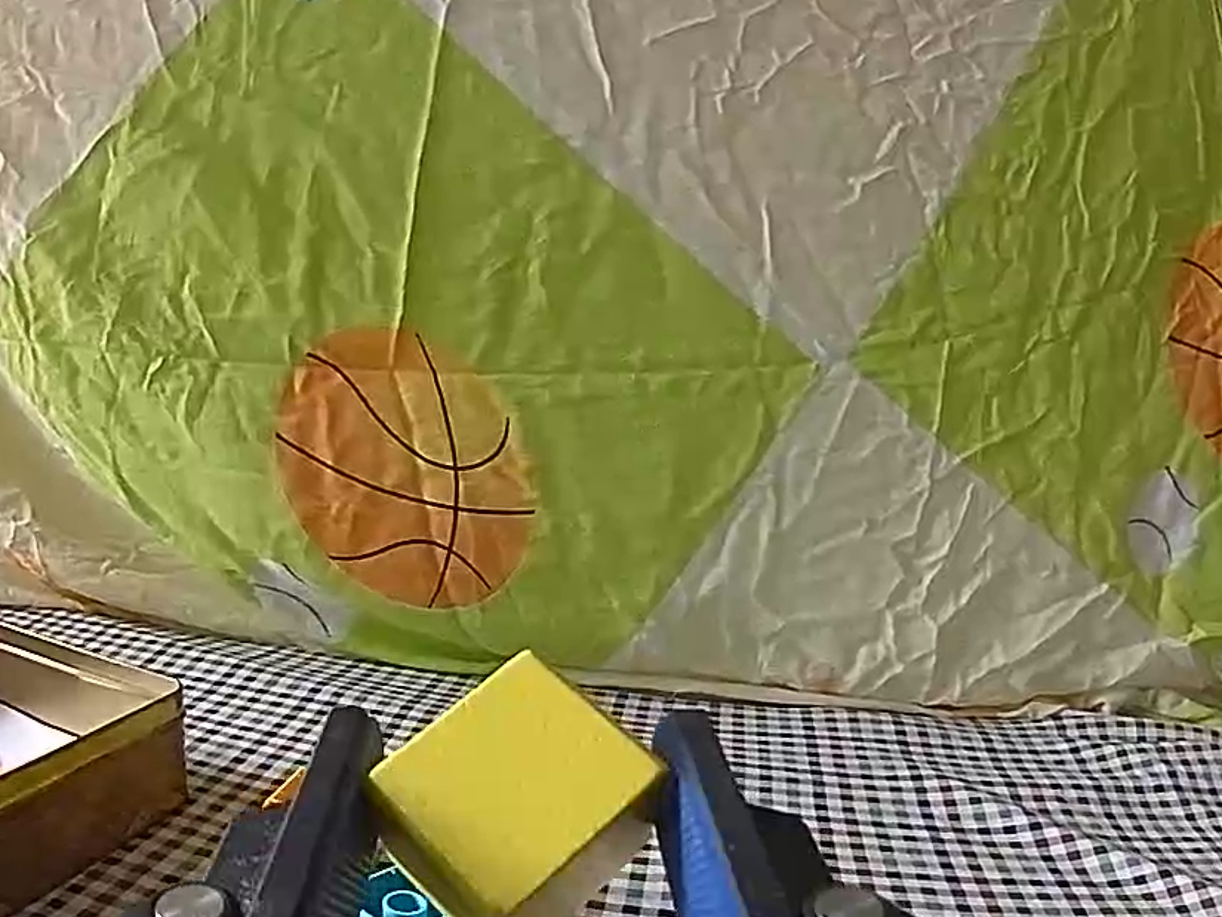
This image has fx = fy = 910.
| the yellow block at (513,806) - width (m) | 0.031 |
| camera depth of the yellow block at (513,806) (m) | 0.102 |
